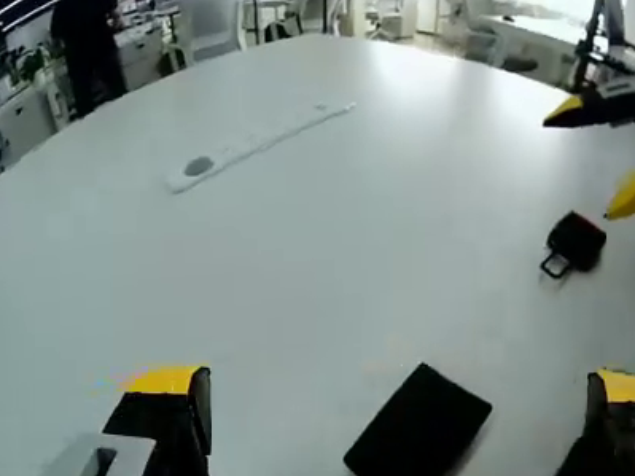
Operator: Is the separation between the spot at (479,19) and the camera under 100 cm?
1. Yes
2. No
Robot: 2
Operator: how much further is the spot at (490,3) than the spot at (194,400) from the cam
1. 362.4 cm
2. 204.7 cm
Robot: 2
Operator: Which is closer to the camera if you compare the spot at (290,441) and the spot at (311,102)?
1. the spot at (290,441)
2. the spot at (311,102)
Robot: 1
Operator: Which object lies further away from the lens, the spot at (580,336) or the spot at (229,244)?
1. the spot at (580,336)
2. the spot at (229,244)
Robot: 2
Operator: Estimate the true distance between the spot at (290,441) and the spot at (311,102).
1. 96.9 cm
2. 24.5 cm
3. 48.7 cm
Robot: 3
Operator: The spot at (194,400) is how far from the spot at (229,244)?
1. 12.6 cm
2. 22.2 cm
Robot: 2
